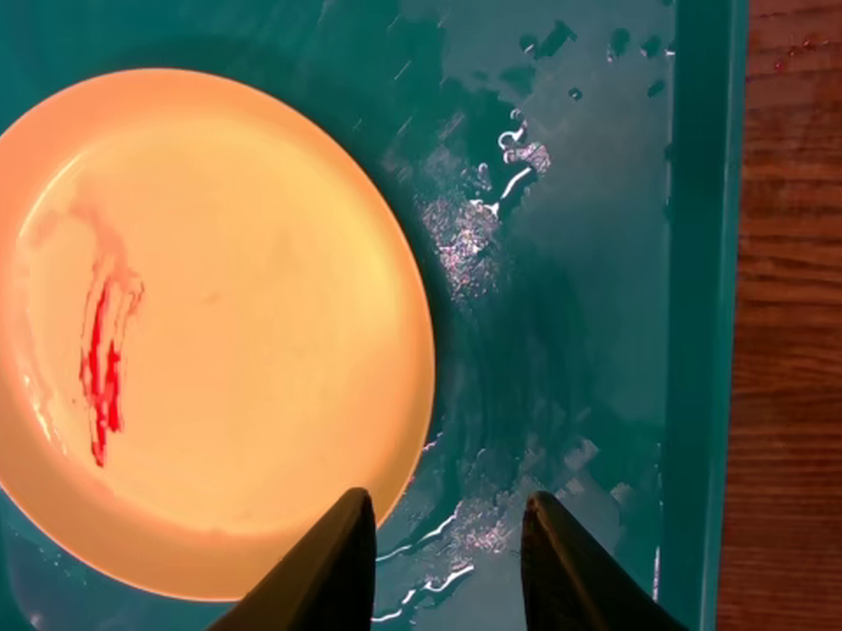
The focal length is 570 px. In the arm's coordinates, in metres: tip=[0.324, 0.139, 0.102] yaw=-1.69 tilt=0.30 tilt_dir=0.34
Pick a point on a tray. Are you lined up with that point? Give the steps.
Tray: pixel (574, 93)
Going straight down, the gripper lands at: (488, 367)
Error right in the image ≈ 0.026 m
Error up in the image ≈ 0.090 m
Image right, in the arm's axes = (cos(yaw), sin(yaw)) = (cos(-1.69), sin(-1.69)) = (-0.119, -0.993)
Image up, in the arm's axes = (-sin(yaw), cos(yaw)) = (0.993, -0.119)
Move = error right × image right + error up × image up = 0.026 × (-0.119, -0.993) + 0.090 × (0.993, -0.119) = (0.086, -0.037) m
New position = tip + move = (0.324, 0.139) + (0.086, -0.037) = (0.410, 0.102) m
Distance to move = √(0.086² + (-0.037)²) = 0.094 m
Lined up (within 0.02 m)? 0.094 ≥ 0.02, so no
